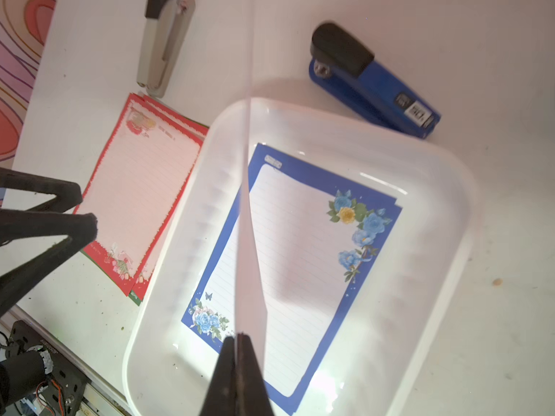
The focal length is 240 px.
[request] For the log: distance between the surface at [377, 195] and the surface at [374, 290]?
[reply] 4 inches
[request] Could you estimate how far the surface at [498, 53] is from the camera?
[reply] 11 inches
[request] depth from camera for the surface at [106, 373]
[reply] 14 inches
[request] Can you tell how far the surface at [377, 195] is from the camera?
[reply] 11 inches
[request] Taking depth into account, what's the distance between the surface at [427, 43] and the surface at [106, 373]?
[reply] 24 inches
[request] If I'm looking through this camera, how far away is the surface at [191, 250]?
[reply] 12 inches
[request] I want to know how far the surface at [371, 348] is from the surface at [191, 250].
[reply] 9 inches
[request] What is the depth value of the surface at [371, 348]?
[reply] 11 inches
